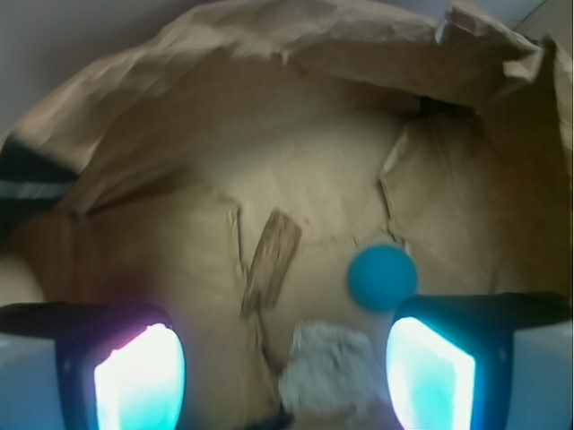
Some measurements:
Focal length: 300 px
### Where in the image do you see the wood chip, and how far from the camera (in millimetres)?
x=270, y=261, 182 mm

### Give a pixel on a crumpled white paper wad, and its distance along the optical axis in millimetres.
x=331, y=370, 156 mm

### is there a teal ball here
Yes

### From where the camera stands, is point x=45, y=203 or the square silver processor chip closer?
Not in the image

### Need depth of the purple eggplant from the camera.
No purple eggplant visible

